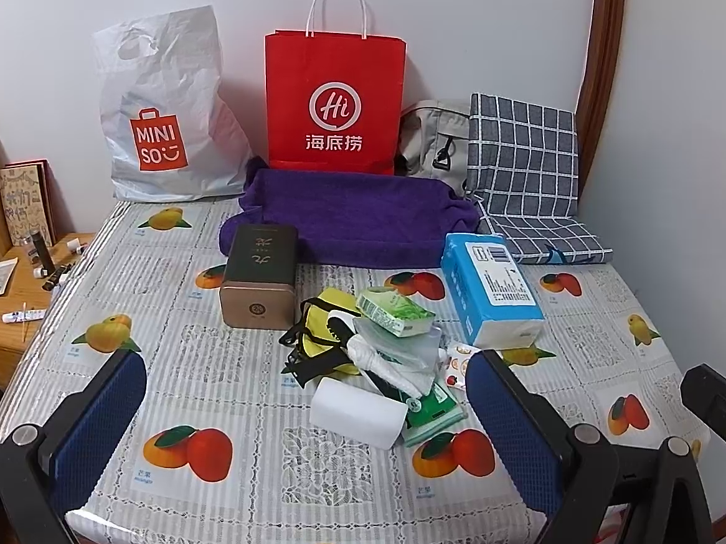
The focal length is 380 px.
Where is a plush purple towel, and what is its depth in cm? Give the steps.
Pixel: (351, 216)
Endpoints: (240, 207), (477, 230)
Apparent span = sqrt((477 - 240)^2 + (230 - 207)^2) = 238 px
Real span ≈ 36.8 cm
Distance = focal length * real span / apparent span = 380 * 36.8 / 238 = 58.8 cm
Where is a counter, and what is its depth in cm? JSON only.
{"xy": [251, 471], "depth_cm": 29.0}
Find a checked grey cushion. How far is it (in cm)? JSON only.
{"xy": [525, 166], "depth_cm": 60.4}
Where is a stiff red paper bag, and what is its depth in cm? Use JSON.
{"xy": [335, 104], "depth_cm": 60.3}
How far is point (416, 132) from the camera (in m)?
0.672
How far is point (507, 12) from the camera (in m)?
0.600
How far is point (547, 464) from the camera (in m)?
0.060
